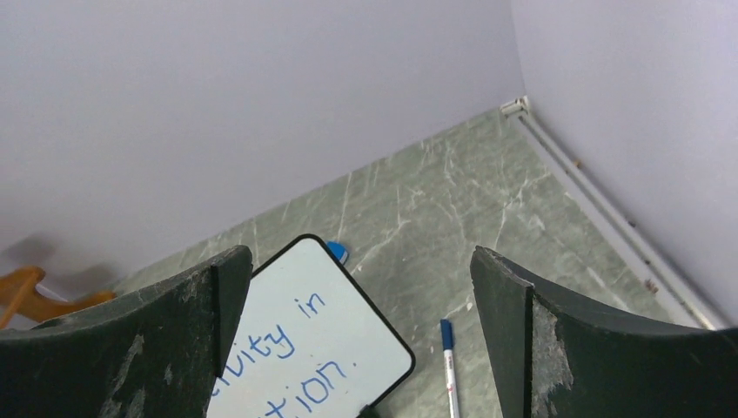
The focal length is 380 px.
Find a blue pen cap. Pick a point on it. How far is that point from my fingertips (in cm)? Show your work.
Where the fingertips would meet: pixel (361, 254), depth: about 14.9 cm
Blue pen cap: pixel (446, 333), depth: about 48.3 cm
Forward = object depth - fingertip depth = 48.3 - 14.9 = 33.4 cm
Right of the fingertips: about 9.7 cm
Down from the fingertips: about 14.2 cm
Straight-line distance = sqrt(forward^2 + right^2 + down^2) = sqrt(33.4^2 + 9.7^2 + 14.2^2) = 37.6 cm
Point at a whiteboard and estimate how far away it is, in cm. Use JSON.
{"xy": [321, 357], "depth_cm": 42.9}
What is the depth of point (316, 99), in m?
0.688
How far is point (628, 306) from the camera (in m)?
0.425
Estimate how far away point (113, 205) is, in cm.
77.4
